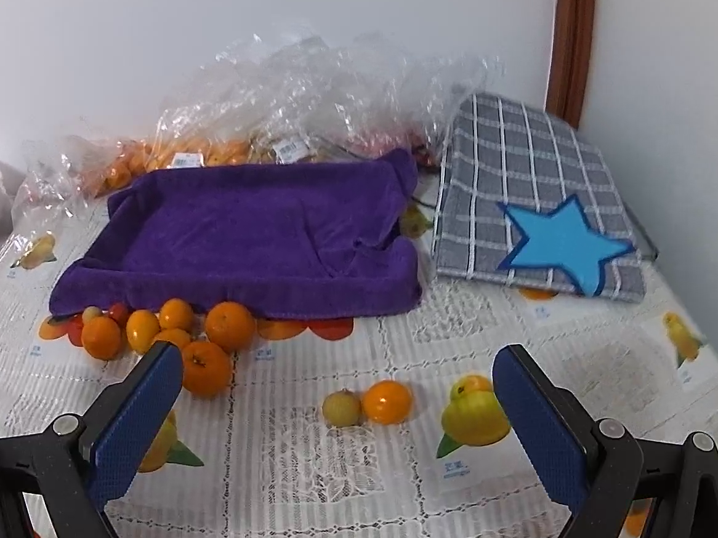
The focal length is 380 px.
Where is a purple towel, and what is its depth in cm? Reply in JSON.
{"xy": [297, 240], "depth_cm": 40.0}
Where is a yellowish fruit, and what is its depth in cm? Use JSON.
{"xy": [475, 418], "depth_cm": 23.9}
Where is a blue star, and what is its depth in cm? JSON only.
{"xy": [557, 240], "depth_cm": 35.0}
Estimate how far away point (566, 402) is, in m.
0.074
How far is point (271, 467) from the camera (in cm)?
21.8
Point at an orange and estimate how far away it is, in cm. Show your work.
Position in the image: (229, 324)
Edge pixels: (209, 311), (252, 340)
Span in the image = √((252 - 209)² + (340 - 311)²) = 52 px
Physical span ≈ 4.1 cm
Depth = focal length · physical span / span in the image = 380 · 4.1 / 52 = 30.0 cm
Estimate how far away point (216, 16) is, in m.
0.495
